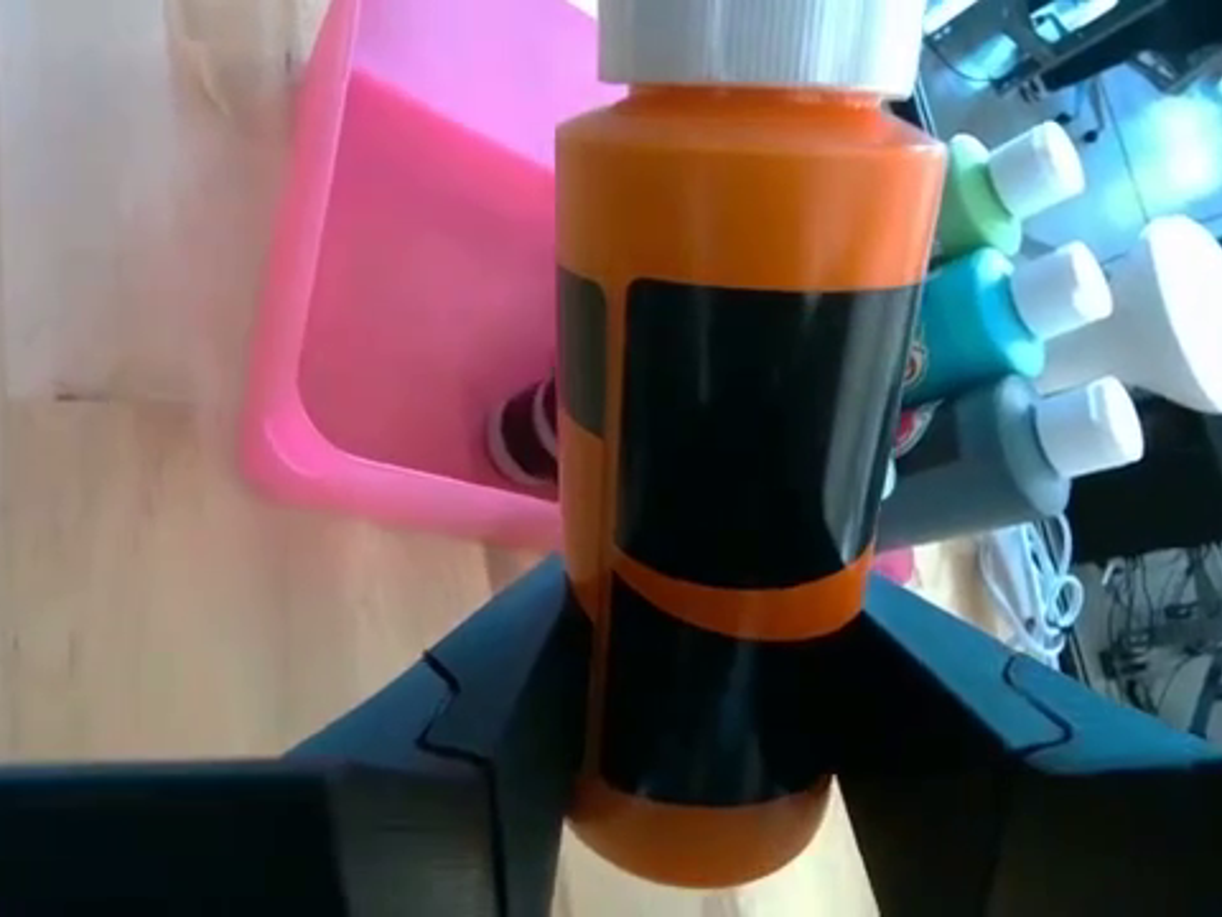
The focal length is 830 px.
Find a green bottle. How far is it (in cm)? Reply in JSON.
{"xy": [1011, 179], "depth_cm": 29.1}
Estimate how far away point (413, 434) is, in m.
0.278
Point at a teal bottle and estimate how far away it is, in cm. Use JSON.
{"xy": [996, 306], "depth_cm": 27.9}
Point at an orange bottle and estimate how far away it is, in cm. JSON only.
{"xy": [747, 182], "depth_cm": 6.1}
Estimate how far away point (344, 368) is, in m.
0.267
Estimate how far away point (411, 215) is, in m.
0.302
